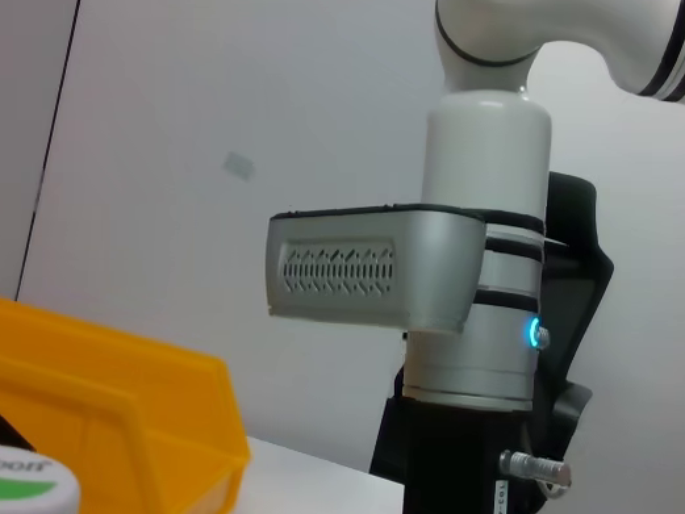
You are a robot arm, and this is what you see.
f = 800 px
Query: Give me the range from the camera to the spot at <86, 500>.
Result: The depth is 42.6 cm.
Query: Depth estimate for the spot at <96, 15>, please.
Result: 81.8 cm or so.
Query: Which one is closer to the lens, the spot at <241, 368> or the spot at <237, 439>, in this image?
Result: The spot at <237, 439>, by the look of it.
